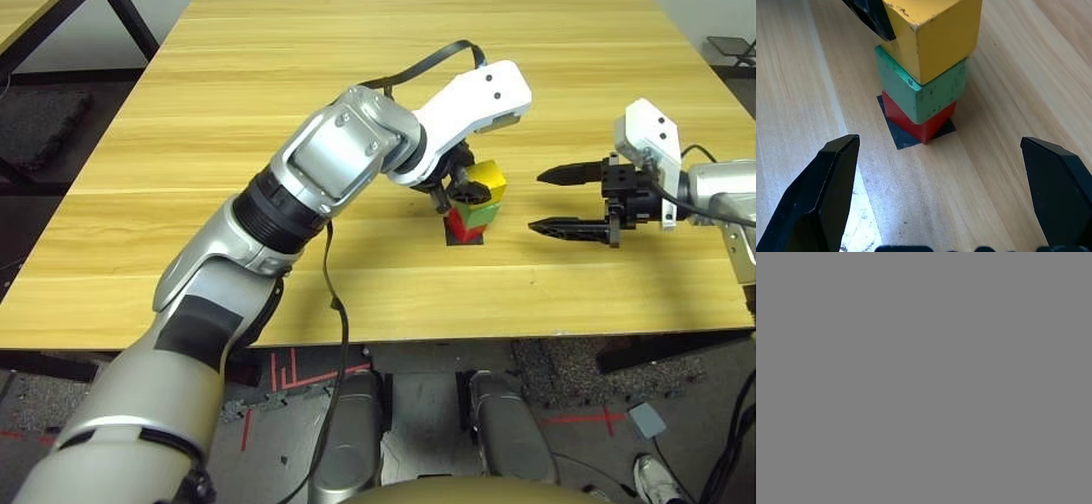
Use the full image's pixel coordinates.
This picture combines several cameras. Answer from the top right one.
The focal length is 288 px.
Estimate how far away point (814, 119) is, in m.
0.23
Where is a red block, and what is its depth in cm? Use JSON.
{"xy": [926, 132], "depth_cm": 20.6}
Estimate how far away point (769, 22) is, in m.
0.29
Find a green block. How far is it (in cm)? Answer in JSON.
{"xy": [925, 88], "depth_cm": 15.6}
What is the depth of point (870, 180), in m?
0.21
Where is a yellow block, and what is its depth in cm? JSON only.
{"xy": [932, 16], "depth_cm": 12.5}
